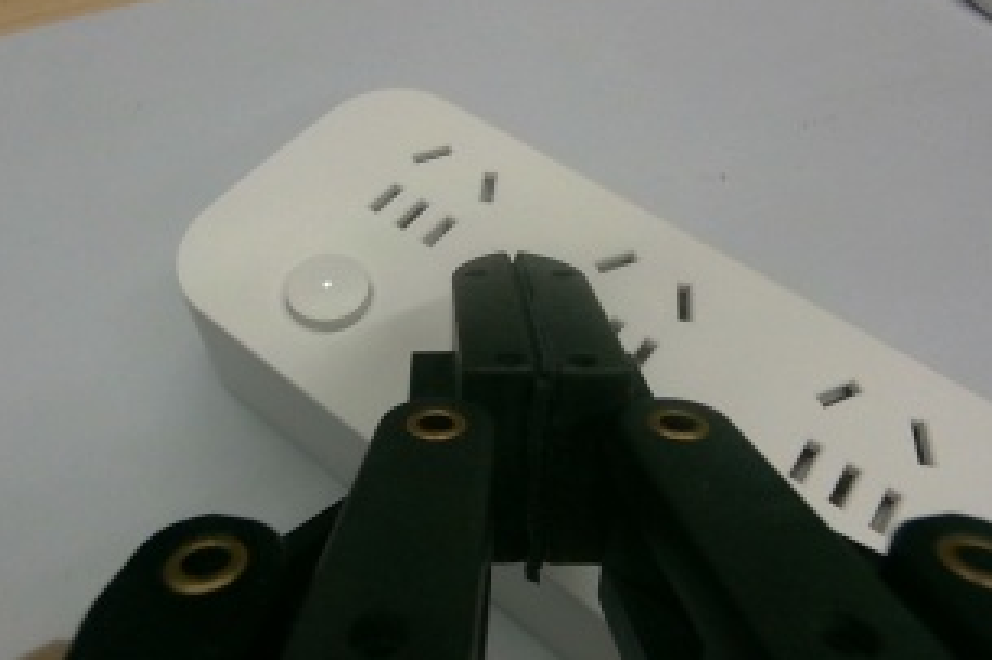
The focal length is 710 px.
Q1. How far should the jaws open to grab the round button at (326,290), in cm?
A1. about 1.5 centimeters

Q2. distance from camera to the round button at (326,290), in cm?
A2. about 12.6 centimeters

